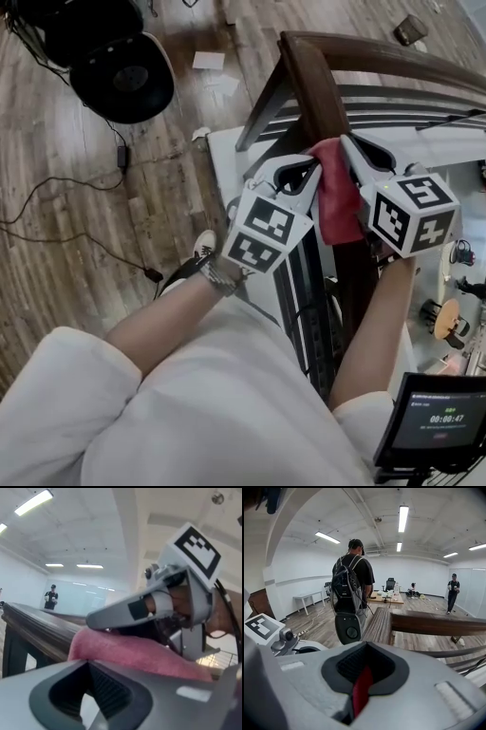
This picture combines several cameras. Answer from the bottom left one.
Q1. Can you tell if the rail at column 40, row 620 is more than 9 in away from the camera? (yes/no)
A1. no

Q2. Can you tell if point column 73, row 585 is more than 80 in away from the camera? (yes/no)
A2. yes

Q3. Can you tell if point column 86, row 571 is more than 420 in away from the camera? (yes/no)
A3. no

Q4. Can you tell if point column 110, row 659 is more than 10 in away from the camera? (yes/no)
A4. no

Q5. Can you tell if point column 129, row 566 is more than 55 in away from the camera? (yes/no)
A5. yes

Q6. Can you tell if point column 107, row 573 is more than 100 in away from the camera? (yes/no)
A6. yes

